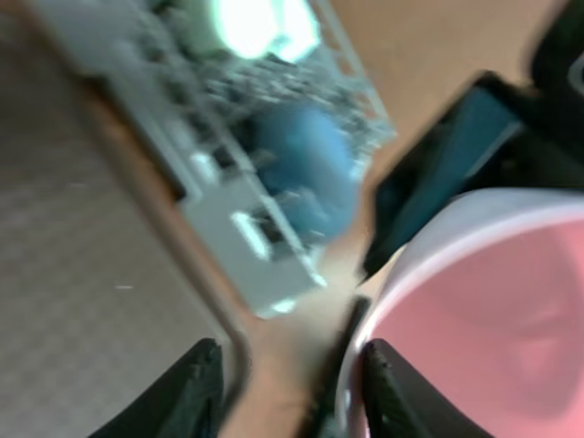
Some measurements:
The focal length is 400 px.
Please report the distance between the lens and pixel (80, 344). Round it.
30 centimetres
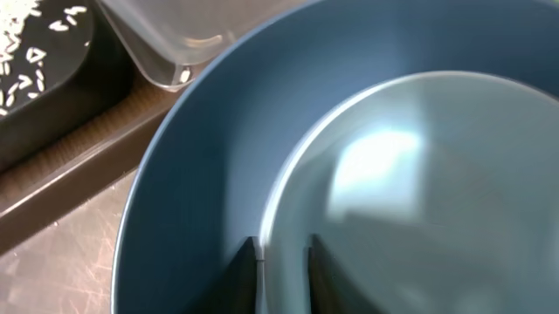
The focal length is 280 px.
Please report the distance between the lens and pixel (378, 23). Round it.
10 centimetres
